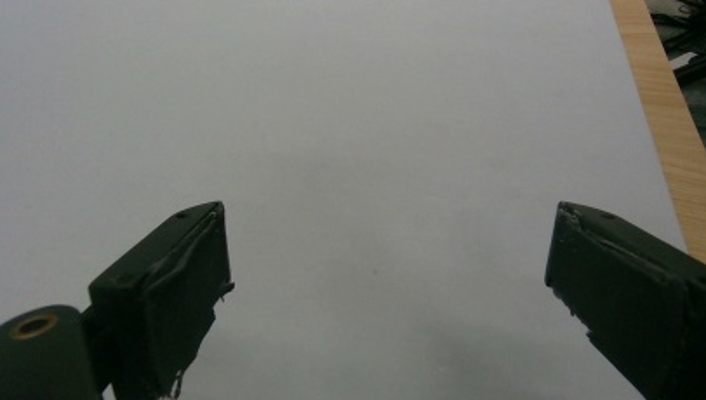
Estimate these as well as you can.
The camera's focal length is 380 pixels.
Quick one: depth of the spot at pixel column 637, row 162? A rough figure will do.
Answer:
17 cm
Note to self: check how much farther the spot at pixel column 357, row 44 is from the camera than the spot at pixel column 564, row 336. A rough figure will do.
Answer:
11 cm
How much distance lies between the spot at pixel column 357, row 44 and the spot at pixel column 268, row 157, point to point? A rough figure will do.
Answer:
10 cm
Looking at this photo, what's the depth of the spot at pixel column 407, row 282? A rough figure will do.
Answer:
14 cm
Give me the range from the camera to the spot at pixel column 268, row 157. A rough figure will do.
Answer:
18 cm
